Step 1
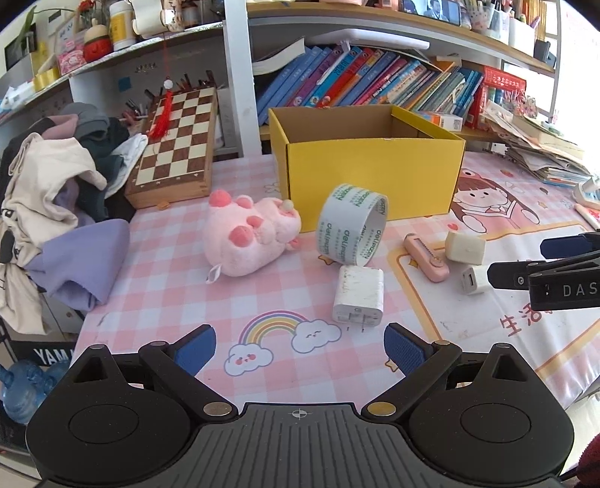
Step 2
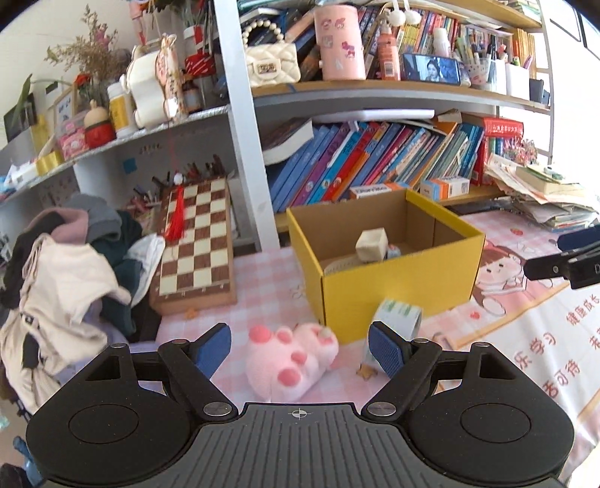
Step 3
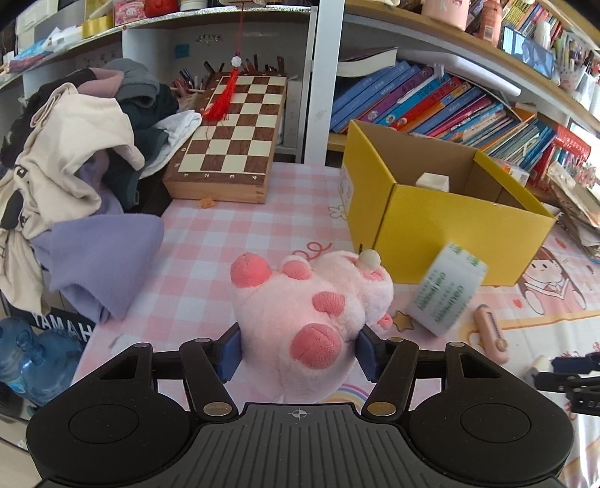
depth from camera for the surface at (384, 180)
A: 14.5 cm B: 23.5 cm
B
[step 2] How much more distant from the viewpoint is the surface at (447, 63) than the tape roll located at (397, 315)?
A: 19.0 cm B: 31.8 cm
A
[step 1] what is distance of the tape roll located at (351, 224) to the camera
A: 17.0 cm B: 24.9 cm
B
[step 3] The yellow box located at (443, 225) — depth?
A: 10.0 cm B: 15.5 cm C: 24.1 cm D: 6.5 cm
C
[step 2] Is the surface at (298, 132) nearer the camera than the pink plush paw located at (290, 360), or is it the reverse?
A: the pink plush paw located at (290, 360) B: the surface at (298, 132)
A
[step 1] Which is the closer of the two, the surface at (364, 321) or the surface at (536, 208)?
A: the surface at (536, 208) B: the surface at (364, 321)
B
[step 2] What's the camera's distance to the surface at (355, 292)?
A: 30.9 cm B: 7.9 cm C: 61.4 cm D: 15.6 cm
A
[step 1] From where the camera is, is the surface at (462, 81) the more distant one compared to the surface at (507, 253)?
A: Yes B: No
A
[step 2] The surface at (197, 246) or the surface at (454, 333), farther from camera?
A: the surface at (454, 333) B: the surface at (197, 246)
B
